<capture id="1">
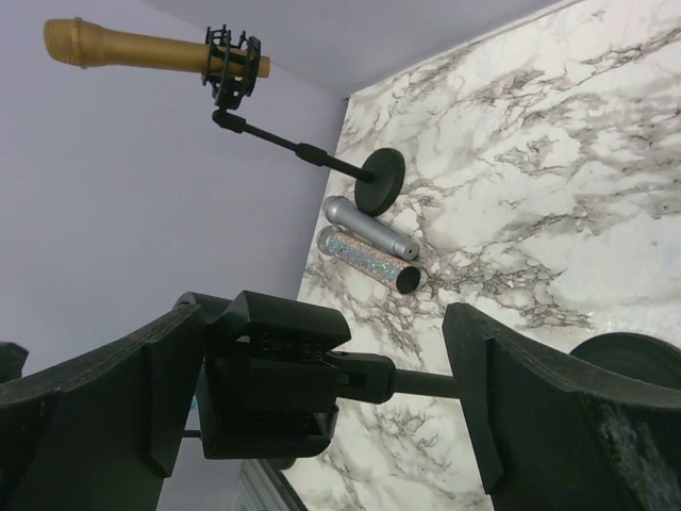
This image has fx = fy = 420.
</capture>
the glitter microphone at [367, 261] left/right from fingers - right by 4.2 cm
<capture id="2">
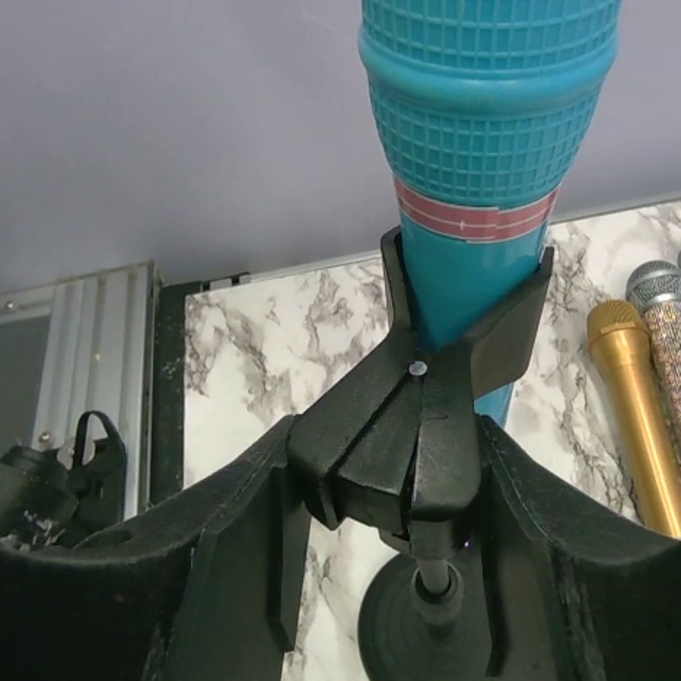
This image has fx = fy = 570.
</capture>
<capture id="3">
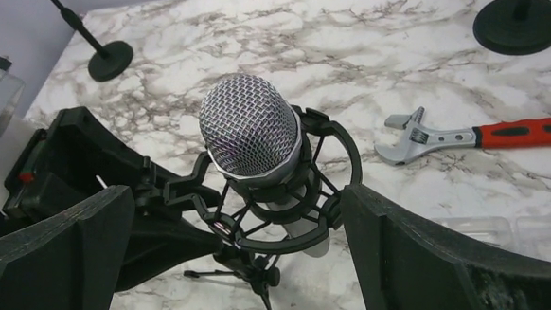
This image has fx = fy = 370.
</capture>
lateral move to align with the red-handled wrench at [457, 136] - right by 27.8 cm
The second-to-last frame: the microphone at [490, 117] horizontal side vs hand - right
